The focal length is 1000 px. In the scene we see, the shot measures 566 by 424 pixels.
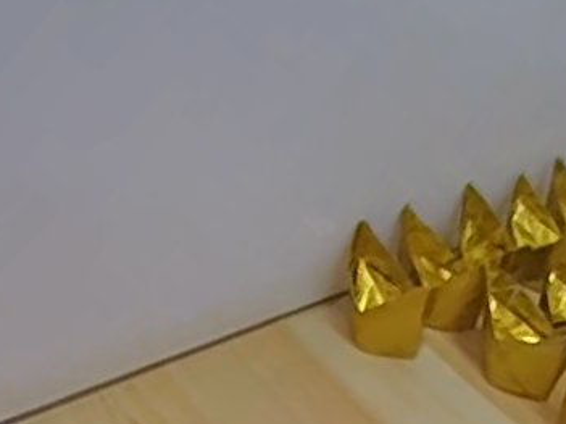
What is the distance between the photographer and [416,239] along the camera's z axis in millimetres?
493

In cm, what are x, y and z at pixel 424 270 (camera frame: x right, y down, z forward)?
(7.1, 2.9, 49.1)

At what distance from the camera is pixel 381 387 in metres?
0.445

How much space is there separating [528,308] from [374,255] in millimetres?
77

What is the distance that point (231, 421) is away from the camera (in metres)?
0.417

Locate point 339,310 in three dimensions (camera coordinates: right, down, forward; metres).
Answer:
(0.028, 0.048, 0.486)

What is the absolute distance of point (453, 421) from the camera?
0.429 metres

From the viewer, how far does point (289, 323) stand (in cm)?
47.4

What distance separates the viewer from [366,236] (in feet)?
1.542

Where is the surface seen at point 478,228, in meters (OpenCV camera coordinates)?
(0.101, 0.008, 0.512)

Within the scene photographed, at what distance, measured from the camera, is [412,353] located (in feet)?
1.502

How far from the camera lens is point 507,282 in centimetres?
45.7

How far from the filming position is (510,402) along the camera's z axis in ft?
1.457
